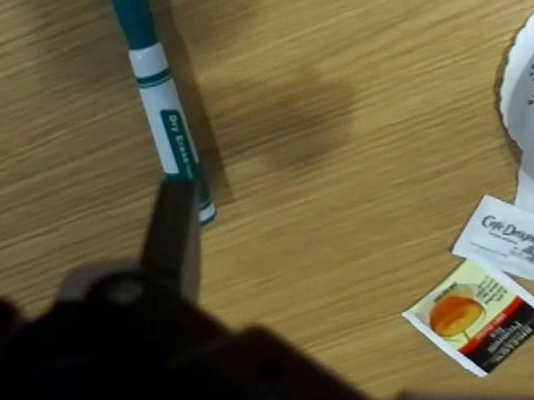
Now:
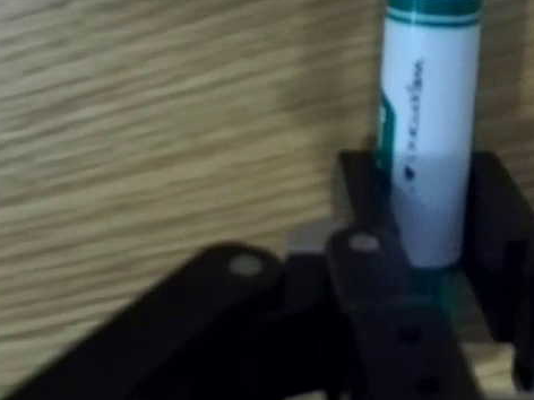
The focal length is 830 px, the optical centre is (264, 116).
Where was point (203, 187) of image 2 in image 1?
[95, 156]
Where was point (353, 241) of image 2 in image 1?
on the gripper
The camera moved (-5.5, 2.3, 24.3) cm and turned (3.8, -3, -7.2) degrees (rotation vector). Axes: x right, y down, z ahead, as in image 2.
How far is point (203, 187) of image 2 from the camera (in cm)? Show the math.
Match in image 1: (95, 156)
Lens distortion: small
With the camera's turn undone = (95, 156) rotated by (-3.8, 3, 7.2) degrees = (132, 192)
Disparity in x = 132 - 203 = -71 px
Pixels from centre = 132 - 264 = -132 px
Depth = (focal length · move right - pixels from centre · move ahead) / disparity = (830 · (-5.5) - (-132) · 24.3) / (-71) = (-4565 - (-3207.6)) / (-71) = -1357.4 / (-71) = 19.1 cm
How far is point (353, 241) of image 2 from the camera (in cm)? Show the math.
Match in image 1: it moves with the camera, so can't triangulate
Depth by eye ≈ 12.7 cm
